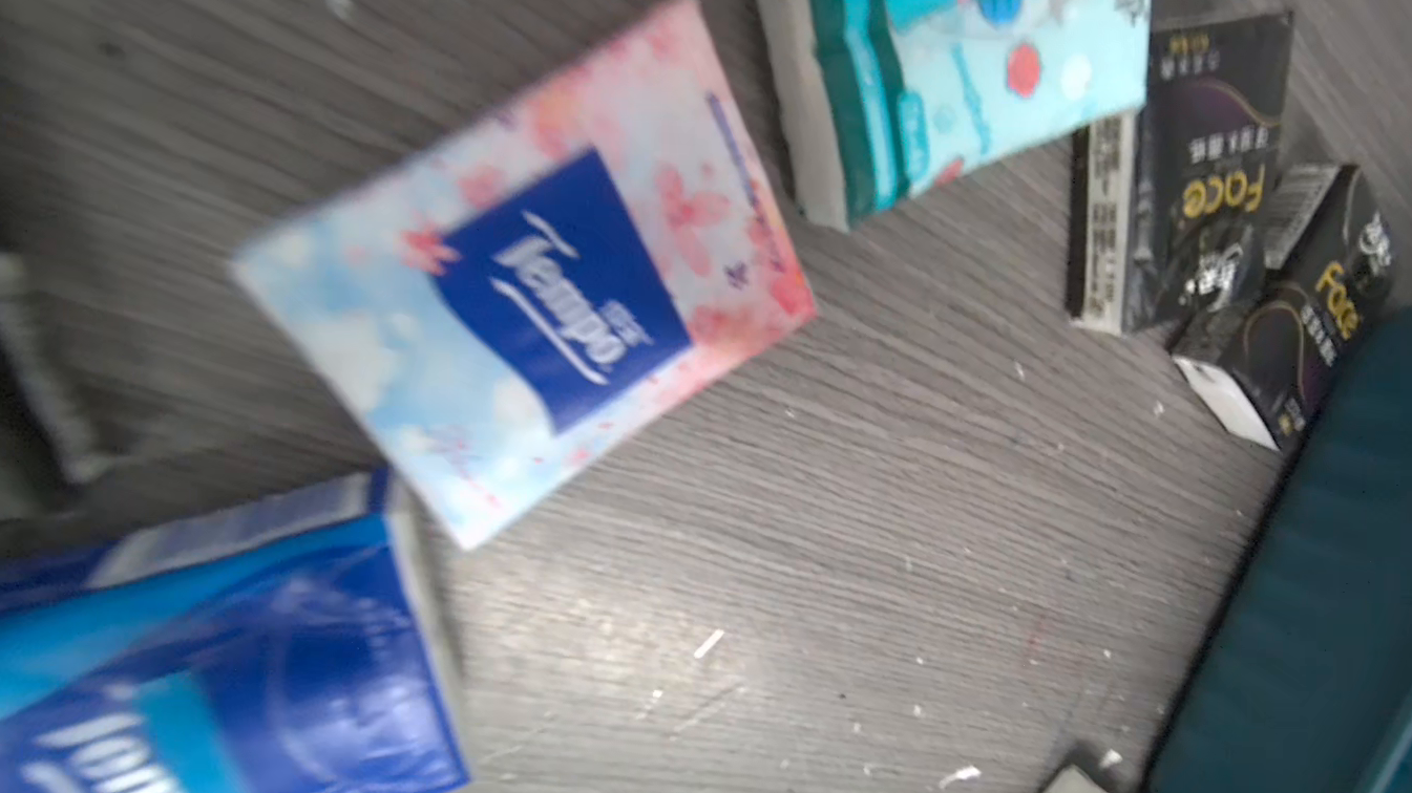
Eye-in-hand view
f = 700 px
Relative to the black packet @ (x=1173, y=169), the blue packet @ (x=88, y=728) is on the left in the image.
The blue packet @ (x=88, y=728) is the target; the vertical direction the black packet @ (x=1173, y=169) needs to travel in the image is down.
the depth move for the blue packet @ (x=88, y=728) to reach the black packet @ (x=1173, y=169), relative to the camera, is farther
